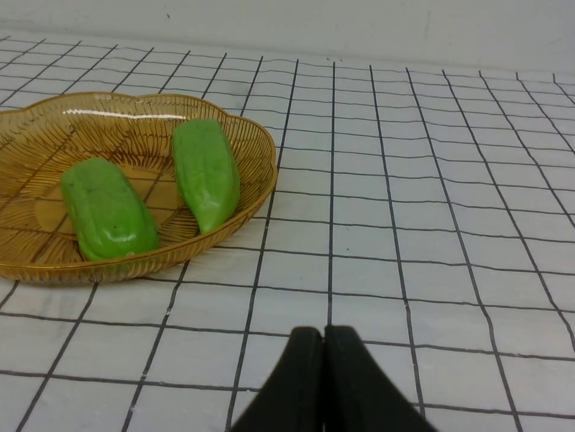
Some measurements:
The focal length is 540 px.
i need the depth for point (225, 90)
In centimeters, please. roughly 63.8 cm
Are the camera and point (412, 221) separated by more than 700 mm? nope
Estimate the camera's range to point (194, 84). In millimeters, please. roughly 651 mm
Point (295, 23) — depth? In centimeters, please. roughly 74.5 cm
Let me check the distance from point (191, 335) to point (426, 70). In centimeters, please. roughly 55.3 cm
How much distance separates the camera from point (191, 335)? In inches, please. roughly 12.3 in
